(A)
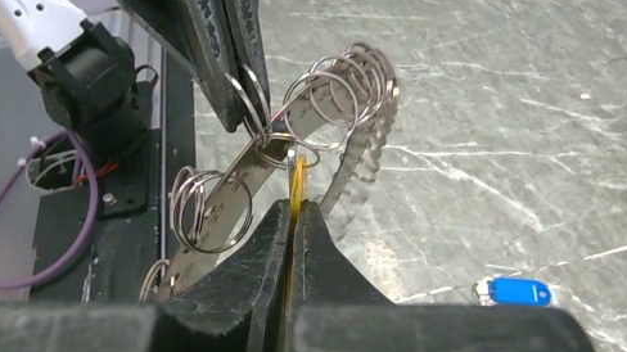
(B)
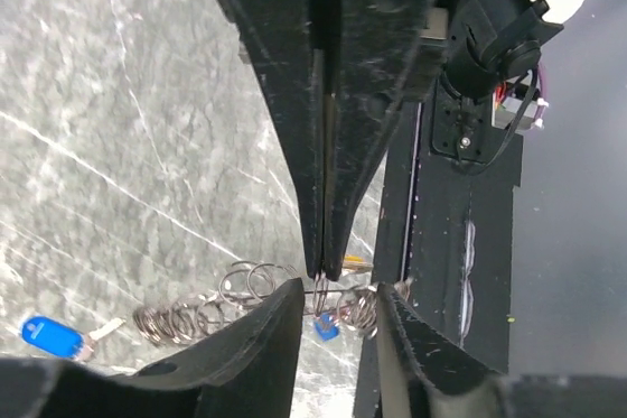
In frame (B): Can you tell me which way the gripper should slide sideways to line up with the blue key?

left

